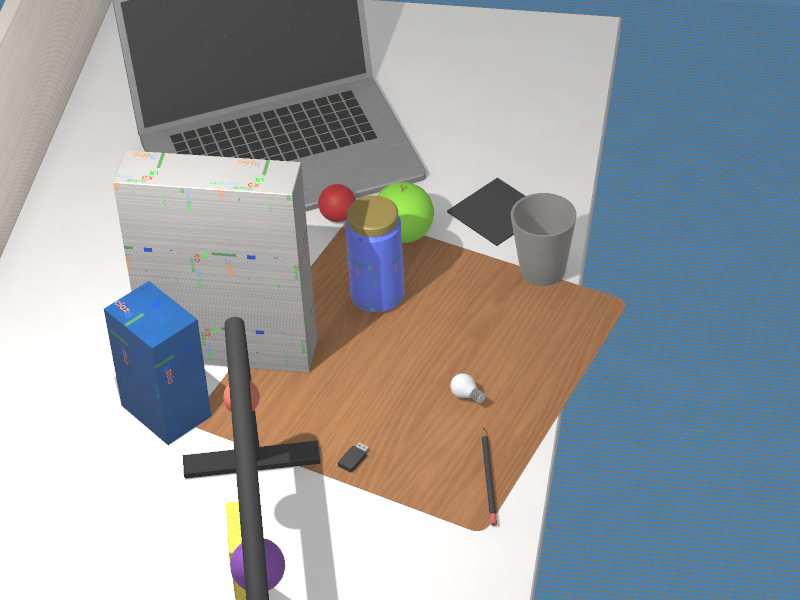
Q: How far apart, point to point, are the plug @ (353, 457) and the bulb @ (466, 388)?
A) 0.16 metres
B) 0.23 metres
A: A)
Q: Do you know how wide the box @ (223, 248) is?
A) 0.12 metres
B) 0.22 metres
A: B)
